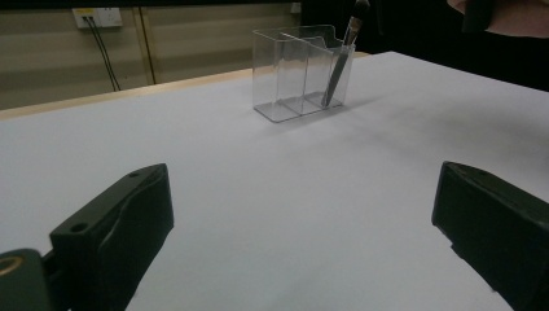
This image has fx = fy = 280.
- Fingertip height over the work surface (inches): 3.8
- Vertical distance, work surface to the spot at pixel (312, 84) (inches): 1.7
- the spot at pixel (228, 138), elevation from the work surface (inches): 0.0
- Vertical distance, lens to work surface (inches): 6.6
